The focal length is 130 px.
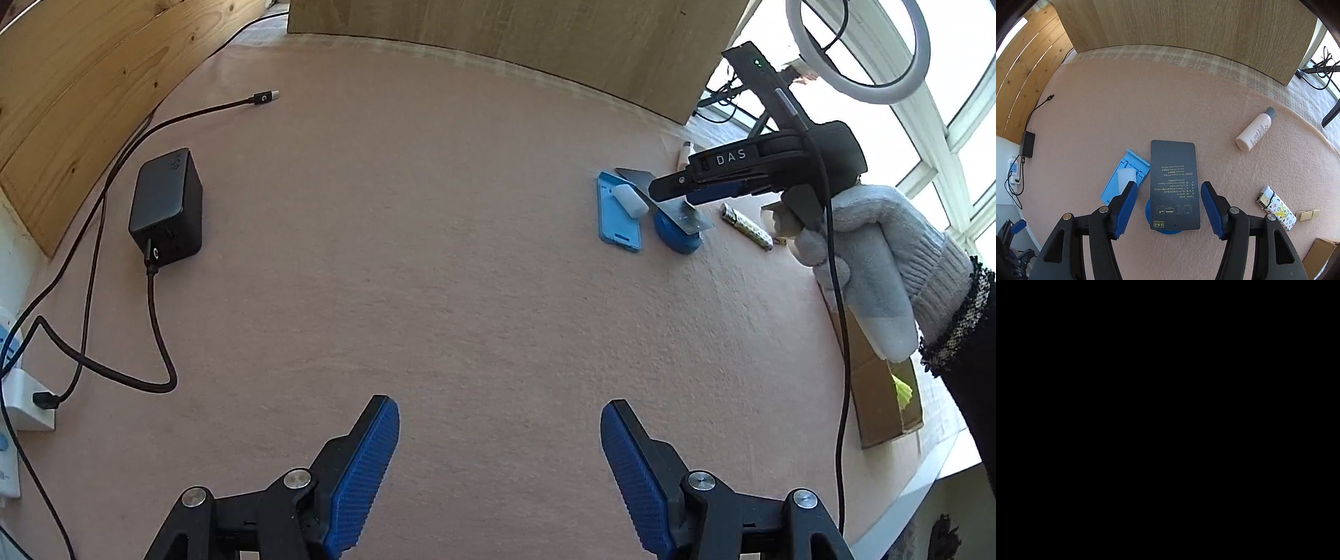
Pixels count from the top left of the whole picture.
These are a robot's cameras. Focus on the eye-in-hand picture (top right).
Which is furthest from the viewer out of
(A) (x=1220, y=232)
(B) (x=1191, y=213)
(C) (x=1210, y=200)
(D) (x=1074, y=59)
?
(D) (x=1074, y=59)

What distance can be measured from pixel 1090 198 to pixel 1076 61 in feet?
1.185

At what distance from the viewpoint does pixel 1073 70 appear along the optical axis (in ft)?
0.766

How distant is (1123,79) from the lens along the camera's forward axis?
7.31 inches

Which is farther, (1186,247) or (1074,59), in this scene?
(1074,59)

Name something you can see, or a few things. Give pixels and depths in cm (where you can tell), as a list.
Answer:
- light blue tray (1133, 165): 15.0 cm
- pale pink bottle (1255, 130): 11.8 cm
- cardboard box (1318, 254)
- lighter (1277, 210)
- round blue disc (1148, 211): 12.9 cm
- small white block (1126, 175): 13.6 cm

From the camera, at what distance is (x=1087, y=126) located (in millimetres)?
180

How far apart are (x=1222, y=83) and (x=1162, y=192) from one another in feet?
0.517

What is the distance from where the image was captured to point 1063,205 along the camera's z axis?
16.4 cm

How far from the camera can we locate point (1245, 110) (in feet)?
0.467

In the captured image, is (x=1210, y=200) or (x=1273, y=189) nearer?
(x=1210, y=200)

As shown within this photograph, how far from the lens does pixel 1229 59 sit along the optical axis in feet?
0.536

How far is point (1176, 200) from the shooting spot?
0.122 metres

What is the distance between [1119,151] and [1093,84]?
152 millimetres

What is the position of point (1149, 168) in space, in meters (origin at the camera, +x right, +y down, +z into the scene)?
(-0.022, 0.021, 0.147)

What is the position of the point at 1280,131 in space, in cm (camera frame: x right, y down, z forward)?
(14.8, -2.4, 12.9)

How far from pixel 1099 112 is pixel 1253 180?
0.756 feet

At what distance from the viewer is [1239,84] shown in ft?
0.497
